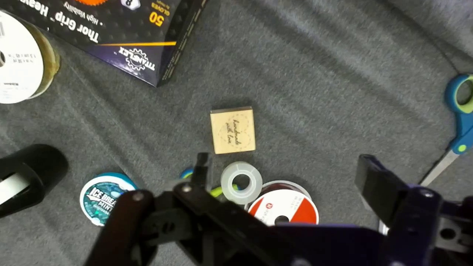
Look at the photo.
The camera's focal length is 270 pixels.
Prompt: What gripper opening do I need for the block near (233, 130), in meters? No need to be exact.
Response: 0.05 meters

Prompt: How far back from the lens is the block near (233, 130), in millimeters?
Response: 318 millimeters

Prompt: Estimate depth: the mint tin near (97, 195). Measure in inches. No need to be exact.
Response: 14 inches

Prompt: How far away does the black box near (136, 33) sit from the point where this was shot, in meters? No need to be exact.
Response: 0.25 meters

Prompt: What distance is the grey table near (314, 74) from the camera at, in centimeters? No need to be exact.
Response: 33 centimeters

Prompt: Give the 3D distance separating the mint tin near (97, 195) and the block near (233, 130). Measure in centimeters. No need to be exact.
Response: 20 centimeters

